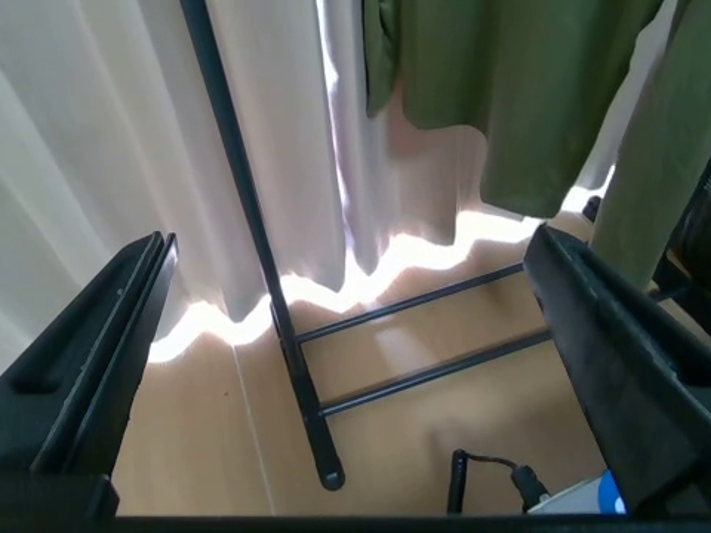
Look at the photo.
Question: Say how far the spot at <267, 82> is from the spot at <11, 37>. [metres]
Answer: 0.309 m.

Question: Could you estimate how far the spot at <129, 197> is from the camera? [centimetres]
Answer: 72.1 cm.

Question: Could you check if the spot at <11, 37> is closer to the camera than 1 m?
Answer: Yes.

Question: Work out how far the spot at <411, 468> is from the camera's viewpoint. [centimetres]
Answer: 77.6 cm.

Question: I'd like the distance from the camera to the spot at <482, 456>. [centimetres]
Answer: 78.2 cm.

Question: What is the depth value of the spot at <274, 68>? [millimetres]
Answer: 655 mm.

